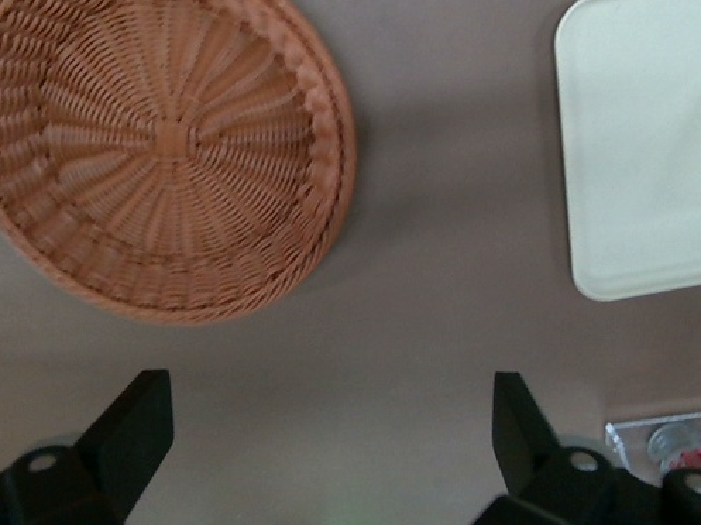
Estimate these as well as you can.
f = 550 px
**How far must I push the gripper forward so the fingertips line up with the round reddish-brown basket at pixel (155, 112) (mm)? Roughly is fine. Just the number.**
289

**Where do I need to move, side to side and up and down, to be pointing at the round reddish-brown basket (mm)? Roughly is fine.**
left: 163, then up: 79

